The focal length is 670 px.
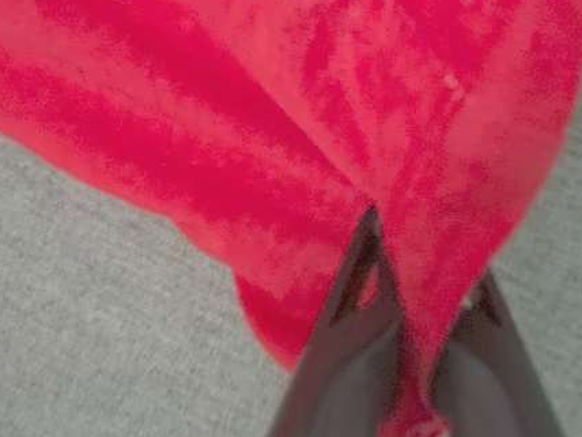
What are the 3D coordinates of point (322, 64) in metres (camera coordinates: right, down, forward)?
(0.006, -0.029, 0.125)

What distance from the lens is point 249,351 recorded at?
154 mm

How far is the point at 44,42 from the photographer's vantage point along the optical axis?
143 mm

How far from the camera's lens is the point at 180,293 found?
0.507ft

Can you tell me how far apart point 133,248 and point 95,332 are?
23 millimetres

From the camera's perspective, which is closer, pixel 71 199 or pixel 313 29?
pixel 313 29

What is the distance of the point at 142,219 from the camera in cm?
15.3

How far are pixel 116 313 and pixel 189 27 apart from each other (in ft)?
0.220

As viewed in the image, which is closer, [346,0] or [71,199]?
[346,0]

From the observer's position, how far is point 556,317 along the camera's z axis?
0.136 metres

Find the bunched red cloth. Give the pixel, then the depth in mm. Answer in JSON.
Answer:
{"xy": [298, 11], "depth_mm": 127}

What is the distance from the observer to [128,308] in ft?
0.522

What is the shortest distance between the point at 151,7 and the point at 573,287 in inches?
4.07

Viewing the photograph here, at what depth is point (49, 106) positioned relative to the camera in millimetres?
147

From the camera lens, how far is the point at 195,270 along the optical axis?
15.2cm

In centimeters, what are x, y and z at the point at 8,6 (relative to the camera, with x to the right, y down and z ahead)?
(-5.7, -4.4, 14.4)

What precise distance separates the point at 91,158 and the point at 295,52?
0.049m
